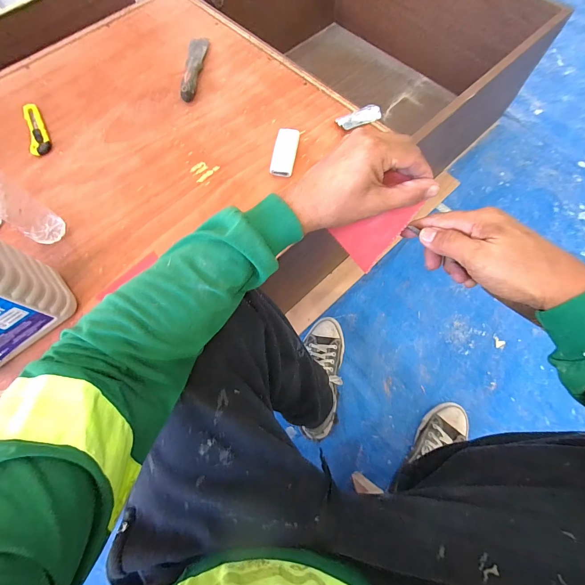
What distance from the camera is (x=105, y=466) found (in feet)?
0.736

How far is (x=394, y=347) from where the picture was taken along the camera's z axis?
782 mm

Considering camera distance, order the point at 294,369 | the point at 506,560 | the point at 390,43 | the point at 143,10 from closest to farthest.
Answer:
the point at 506,560
the point at 294,369
the point at 143,10
the point at 390,43

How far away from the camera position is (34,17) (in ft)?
2.588

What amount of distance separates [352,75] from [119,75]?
2.461 ft

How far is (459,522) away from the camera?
30.9 centimetres

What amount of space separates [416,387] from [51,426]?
28.83 inches

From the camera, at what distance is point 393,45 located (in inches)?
43.29

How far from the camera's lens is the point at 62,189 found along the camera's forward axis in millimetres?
551

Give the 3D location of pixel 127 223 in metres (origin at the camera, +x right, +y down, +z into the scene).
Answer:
(-0.290, -0.121, 0.532)

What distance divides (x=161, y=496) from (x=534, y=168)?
127.0 centimetres

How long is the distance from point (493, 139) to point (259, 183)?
2.957ft

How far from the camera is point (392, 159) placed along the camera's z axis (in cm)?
28.1

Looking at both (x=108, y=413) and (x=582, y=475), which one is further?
(x=582, y=475)

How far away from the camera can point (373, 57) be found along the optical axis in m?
1.106

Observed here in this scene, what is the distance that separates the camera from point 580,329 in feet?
0.786

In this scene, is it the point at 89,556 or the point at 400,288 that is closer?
the point at 89,556

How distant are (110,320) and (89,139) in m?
0.526

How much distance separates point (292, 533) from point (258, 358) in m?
0.190

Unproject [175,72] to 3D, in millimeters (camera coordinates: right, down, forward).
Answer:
(-255, -480, 661)

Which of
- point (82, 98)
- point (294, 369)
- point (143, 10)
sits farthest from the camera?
point (143, 10)

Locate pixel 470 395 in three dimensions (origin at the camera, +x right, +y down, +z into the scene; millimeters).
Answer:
(433, 250, 735)
